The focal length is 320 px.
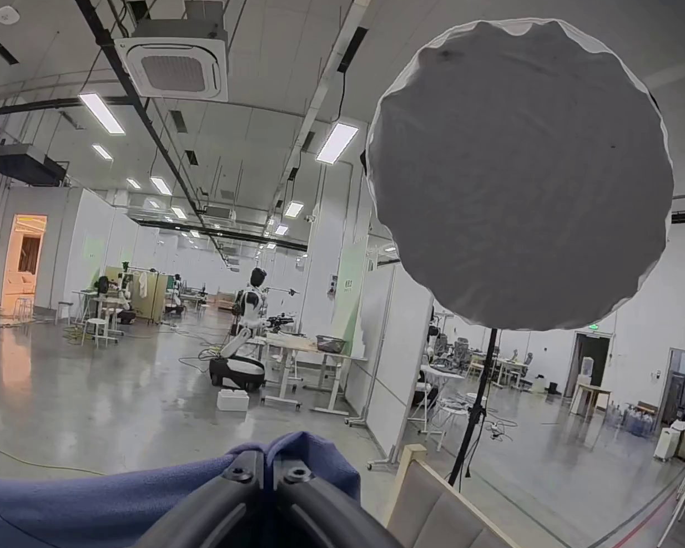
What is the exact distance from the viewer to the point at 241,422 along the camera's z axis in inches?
105.46

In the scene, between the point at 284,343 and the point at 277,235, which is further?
the point at 277,235

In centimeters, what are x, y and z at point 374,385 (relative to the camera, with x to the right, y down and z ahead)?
(37.2, 116.6, 324.7)

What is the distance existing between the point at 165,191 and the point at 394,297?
6175 mm

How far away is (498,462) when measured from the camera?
2.916 metres

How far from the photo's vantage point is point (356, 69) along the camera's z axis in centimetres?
444.0

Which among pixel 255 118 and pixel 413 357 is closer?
pixel 413 357

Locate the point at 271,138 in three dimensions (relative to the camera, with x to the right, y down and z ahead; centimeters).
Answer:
(-137.8, -294.7, 636.9)

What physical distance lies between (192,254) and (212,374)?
400.4 cm

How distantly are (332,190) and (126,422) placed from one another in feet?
17.453

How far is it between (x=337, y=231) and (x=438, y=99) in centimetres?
547.7

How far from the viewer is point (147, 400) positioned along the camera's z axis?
2569 mm

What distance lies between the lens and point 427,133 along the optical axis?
683mm

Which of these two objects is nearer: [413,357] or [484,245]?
[484,245]

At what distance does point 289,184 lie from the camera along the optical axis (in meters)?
7.121

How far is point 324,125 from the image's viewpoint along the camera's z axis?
19.529 feet

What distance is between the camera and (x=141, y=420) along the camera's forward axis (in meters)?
2.124

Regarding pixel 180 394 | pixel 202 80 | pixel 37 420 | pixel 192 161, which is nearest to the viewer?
pixel 37 420

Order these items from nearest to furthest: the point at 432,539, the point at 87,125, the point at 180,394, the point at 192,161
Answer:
the point at 432,539 → the point at 180,394 → the point at 87,125 → the point at 192,161

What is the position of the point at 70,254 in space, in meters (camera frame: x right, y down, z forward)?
(-5.470, -0.638, 4.841)

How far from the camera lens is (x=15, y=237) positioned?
14.079 feet

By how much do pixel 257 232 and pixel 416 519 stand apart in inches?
282.57

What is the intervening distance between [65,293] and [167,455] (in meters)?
5.330
